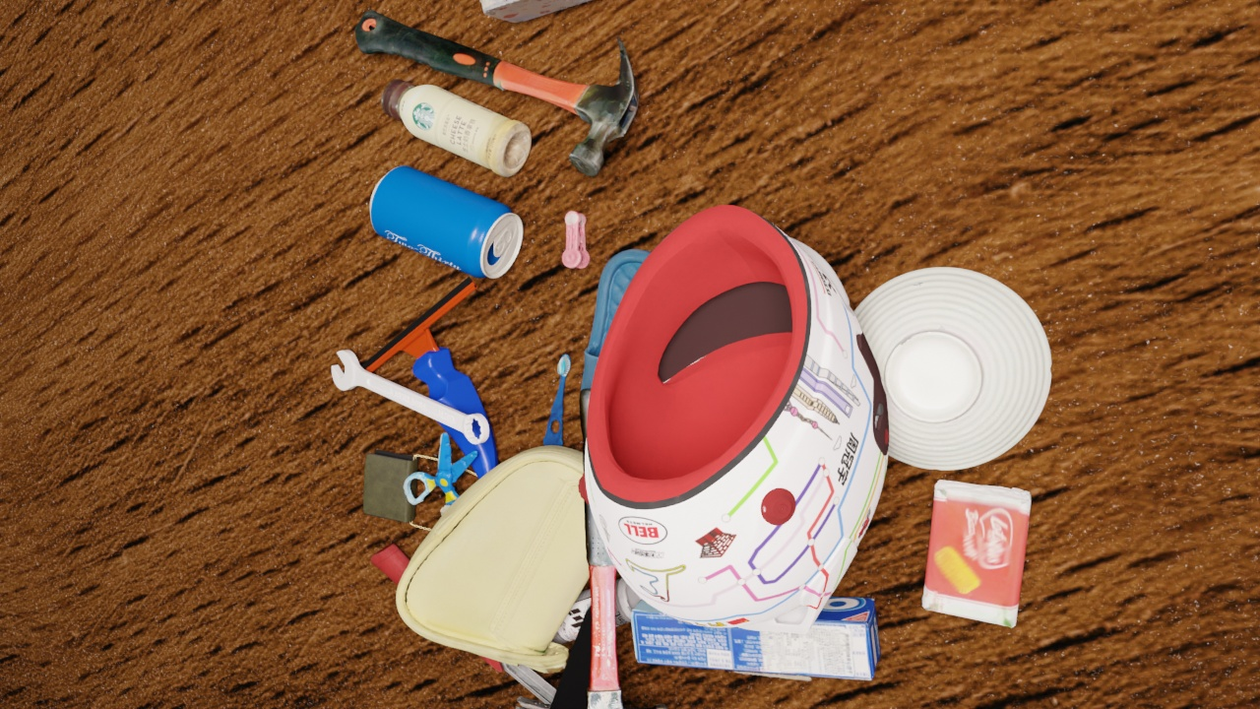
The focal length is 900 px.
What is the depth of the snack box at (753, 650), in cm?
84.5
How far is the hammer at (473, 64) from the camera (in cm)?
88.7
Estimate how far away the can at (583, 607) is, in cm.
91.8
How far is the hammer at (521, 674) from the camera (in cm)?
96.9
